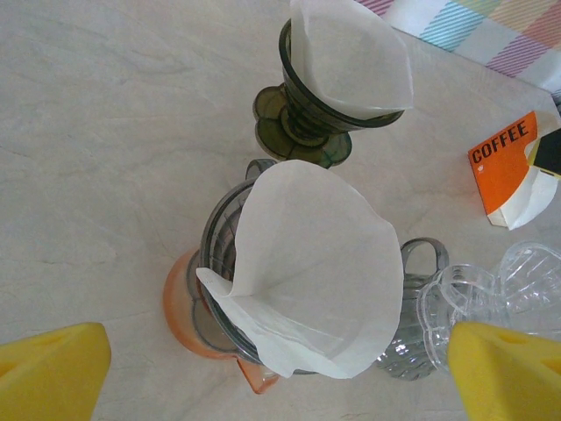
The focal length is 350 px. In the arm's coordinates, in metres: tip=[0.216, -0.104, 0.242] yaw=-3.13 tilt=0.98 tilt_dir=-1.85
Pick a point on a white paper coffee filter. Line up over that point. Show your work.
White paper coffee filter: pixel (314, 293)
Spot straight below the gripper: (169, 370)
Error right in the image ≈ 0.063 m
Error up in the image ≈ 0.038 m
Image right, in the arm's axes = (cos(yaw), sin(yaw)) = (cos(-3.13), sin(-3.13)) = (-1.000, -0.012)
Image up, in the arm's axes = (-sin(yaw), cos(yaw)) = (0.012, -1.000)
Move = error right × image right + error up × image up = 0.063 × (-1.000, -0.012) + 0.038 × (0.012, -1.000) = (-0.063, -0.039) m
Target = tip + move = (0.216, -0.104) + (-0.063, -0.039) = (0.153, -0.143) m
Length of the move = √((-0.063)² + (-0.039)²) = 0.074 m
Lined up already (within 0.02 m)? 0.074 ≥ 0.02, so no
